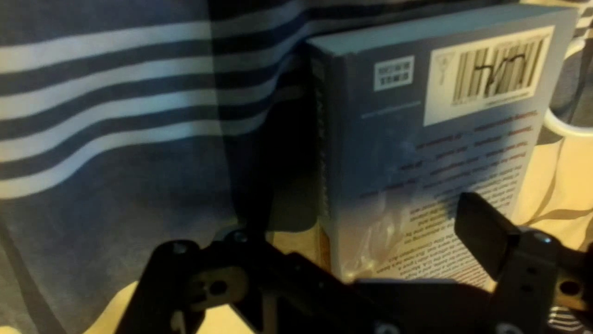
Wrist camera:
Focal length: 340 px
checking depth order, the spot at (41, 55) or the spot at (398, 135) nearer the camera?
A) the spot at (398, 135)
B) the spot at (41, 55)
B
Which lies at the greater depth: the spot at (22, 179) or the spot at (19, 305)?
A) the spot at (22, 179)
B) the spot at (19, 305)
B
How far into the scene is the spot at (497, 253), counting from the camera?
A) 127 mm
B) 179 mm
A
